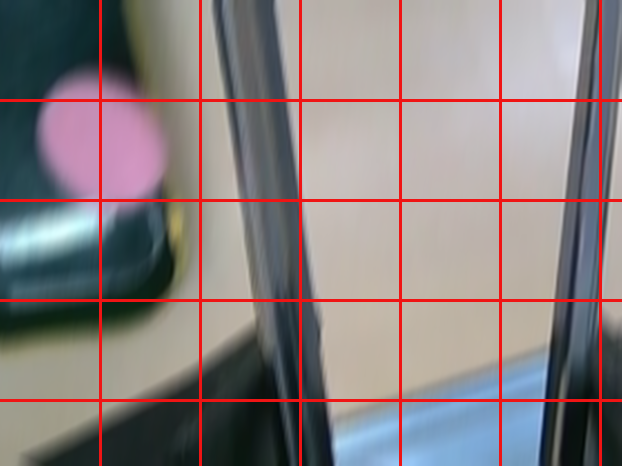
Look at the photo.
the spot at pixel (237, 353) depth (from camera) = 0.125 metres
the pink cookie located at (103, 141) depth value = 0.295 metres
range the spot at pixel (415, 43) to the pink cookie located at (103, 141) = 0.110 metres
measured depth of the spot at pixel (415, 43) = 0.309 metres
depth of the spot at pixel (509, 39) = 0.310 metres
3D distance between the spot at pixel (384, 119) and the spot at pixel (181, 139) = 0.071 metres
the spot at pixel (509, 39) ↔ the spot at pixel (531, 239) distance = 0.080 metres
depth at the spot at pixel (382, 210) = 0.330 metres
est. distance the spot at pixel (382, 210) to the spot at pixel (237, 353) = 0.210 metres
